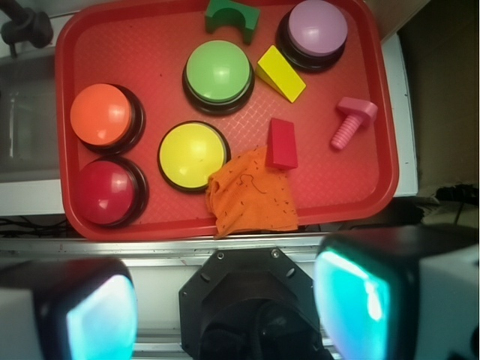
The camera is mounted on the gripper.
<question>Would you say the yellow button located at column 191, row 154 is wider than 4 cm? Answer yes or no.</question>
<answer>yes</answer>
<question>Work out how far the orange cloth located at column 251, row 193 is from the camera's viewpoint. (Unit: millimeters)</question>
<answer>273 mm</answer>
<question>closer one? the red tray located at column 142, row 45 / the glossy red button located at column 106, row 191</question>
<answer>the glossy red button</answer>
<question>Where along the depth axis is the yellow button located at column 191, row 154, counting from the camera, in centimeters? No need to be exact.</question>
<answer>27 cm</answer>
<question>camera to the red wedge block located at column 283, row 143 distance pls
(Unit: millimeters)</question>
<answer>284 mm</answer>
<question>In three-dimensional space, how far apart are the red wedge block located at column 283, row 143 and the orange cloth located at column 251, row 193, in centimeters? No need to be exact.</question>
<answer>7 cm</answer>
